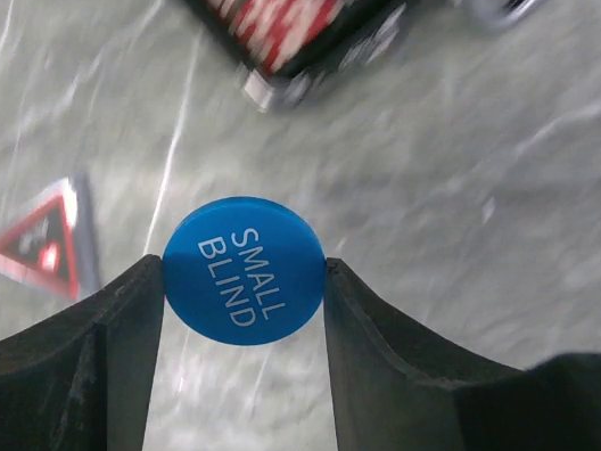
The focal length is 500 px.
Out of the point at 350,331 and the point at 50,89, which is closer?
the point at 350,331

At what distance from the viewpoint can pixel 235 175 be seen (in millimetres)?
241

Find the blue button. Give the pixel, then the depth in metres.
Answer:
(244, 288), 0.152 metres

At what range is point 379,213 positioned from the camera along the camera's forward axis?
0.243 metres

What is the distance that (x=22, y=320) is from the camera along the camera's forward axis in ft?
0.822

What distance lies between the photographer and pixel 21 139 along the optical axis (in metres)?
0.240

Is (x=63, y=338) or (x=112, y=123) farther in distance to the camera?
(x=112, y=123)

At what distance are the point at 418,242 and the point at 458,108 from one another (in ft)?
0.216

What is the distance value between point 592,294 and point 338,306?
7.40 inches

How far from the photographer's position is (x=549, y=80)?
23.5cm

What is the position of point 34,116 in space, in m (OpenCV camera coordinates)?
(-0.135, -0.055, 0.238)

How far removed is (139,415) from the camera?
0.110m

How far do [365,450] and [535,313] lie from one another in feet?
0.638

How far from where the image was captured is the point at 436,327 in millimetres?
249

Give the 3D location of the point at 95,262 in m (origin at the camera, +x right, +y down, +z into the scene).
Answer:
(-0.106, 0.019, 0.247)

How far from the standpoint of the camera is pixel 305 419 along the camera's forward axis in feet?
0.835

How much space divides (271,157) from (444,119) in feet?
0.276
